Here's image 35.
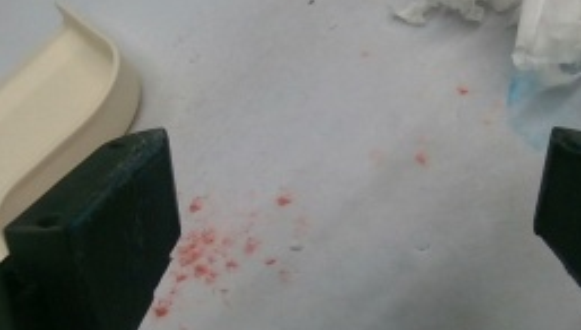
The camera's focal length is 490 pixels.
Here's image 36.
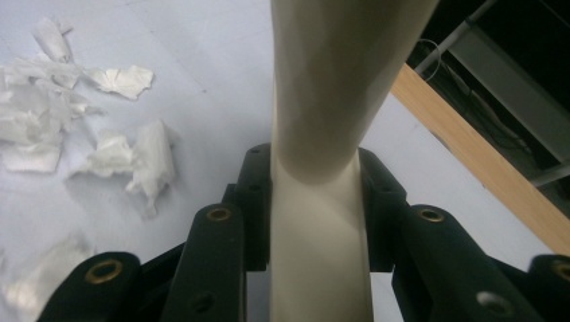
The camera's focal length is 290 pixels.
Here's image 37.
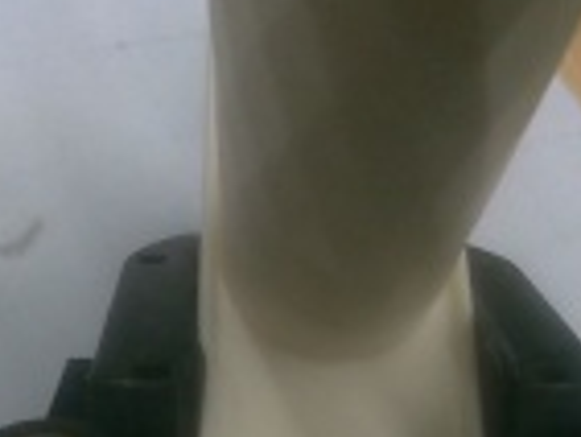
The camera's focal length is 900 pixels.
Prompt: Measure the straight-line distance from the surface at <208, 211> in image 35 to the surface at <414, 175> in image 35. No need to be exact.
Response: Roughly 69 millimetres

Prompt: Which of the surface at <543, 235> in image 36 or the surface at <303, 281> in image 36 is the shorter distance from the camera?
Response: The surface at <303, 281> in image 36

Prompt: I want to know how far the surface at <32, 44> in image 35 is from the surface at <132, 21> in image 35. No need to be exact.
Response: Roughly 62 millimetres

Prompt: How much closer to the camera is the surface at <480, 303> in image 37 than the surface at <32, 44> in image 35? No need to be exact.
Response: 176 millimetres

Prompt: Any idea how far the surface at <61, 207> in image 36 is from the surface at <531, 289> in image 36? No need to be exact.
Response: Roughly 174 millimetres

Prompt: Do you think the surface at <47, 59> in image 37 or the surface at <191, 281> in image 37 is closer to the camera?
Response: The surface at <191, 281> in image 37

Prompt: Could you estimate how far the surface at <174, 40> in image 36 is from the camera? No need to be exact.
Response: Roughly 208 millimetres

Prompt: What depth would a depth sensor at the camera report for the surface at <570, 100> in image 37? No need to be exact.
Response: Roughly 306 millimetres

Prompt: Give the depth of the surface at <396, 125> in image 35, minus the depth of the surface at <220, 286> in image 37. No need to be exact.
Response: 64 millimetres

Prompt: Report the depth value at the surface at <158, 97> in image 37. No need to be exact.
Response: Roughly 225 millimetres

